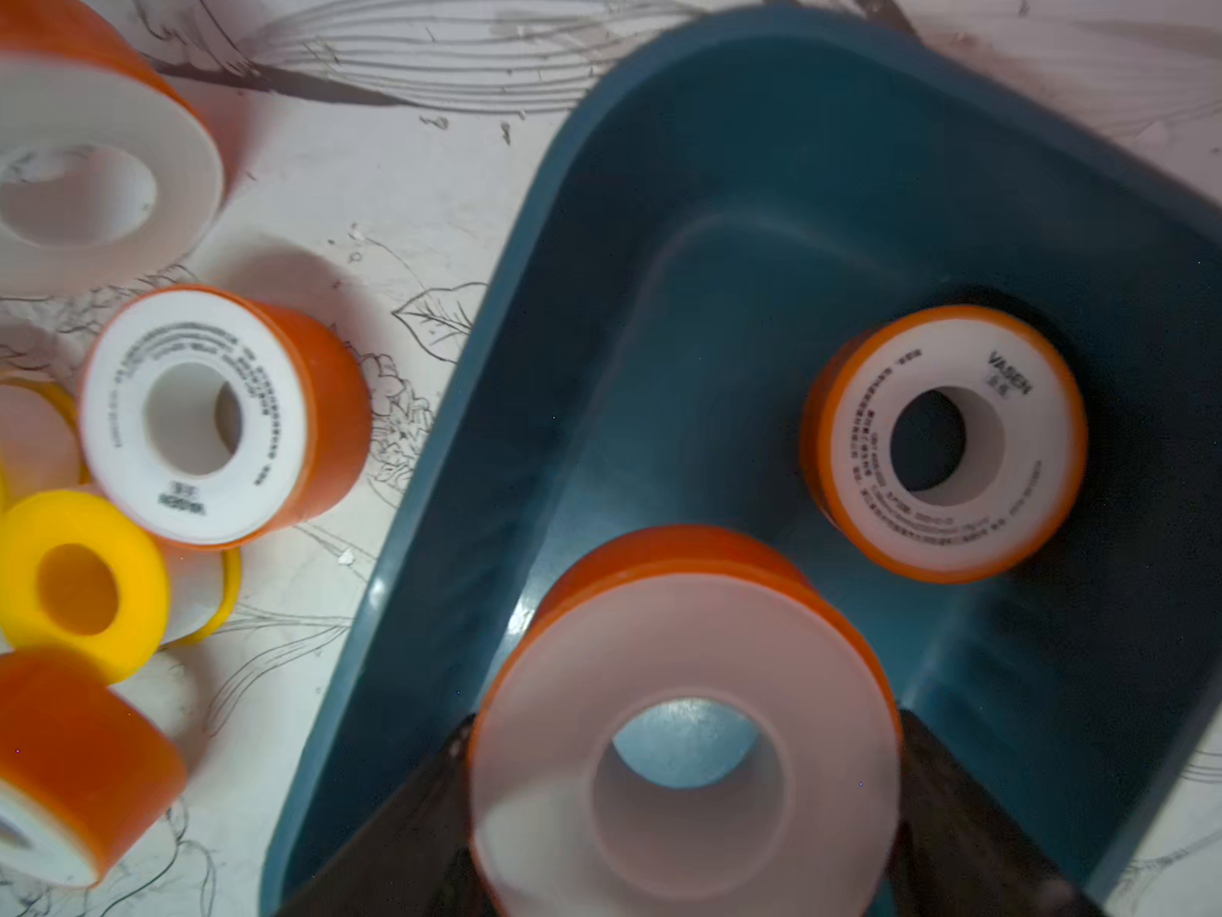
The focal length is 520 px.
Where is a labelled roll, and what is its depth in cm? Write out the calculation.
Location: (956, 529)
Opposite edges: (819, 507), (1076, 386)
Apparent size = sqrt((1076 - 819)^2 + (507 - 386)^2) = 284 px
Physical size: about 7.2 cm
Depth = focal length * physical size / apparent size = 520 * 7.2 / 284 = 13.2 cm
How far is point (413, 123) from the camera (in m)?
0.164
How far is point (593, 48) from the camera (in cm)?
16.0
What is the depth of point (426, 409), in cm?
17.4
